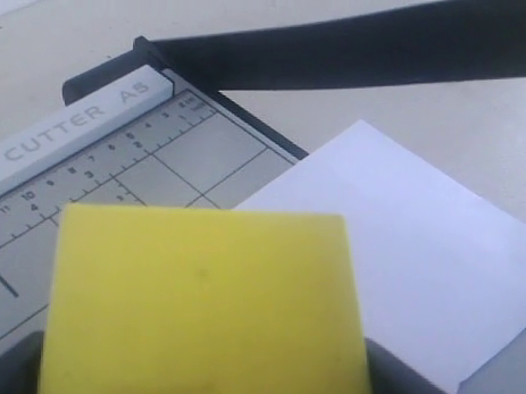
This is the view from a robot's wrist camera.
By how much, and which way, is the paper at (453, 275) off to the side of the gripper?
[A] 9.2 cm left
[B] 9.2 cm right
[B] 9.2 cm right

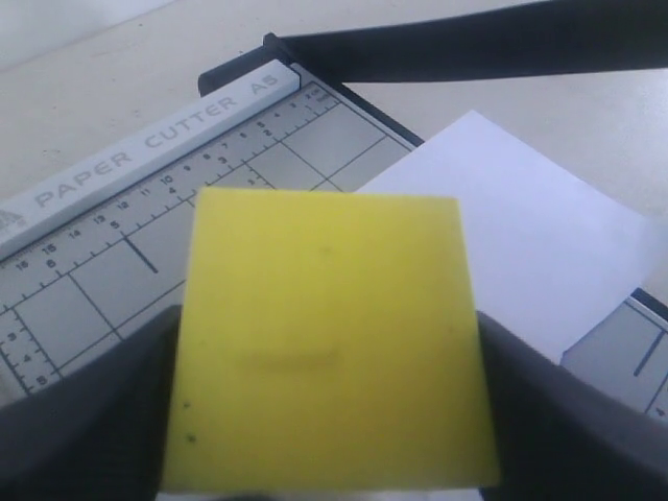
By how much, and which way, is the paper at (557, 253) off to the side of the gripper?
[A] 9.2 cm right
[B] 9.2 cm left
[A] 9.2 cm right

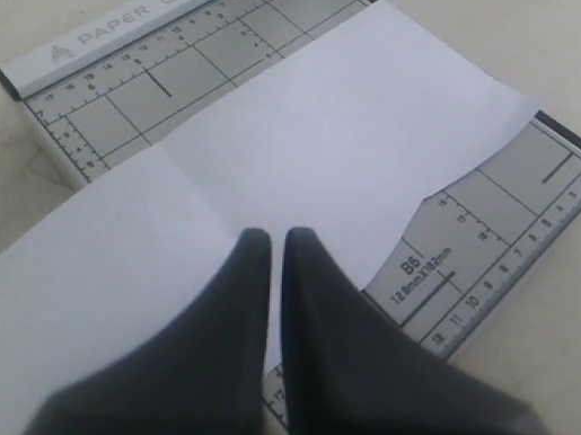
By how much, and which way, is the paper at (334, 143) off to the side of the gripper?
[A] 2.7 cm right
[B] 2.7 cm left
[A] 2.7 cm right

